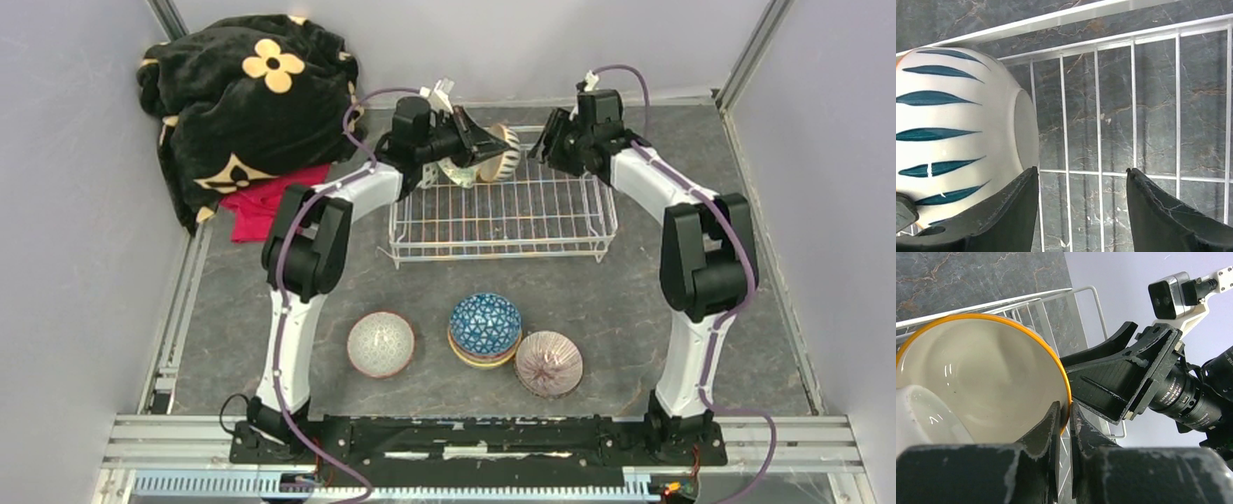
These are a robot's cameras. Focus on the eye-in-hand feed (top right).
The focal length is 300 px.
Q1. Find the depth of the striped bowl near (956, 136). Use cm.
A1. 13.5 cm.

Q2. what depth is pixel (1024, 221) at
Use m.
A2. 0.110 m.

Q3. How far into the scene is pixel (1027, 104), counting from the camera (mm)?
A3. 179 mm.

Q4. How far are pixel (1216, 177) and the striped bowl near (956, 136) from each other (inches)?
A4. 6.7 in.

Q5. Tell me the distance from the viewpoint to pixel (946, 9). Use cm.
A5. 33.9 cm.

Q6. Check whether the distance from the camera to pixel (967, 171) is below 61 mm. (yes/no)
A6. No.

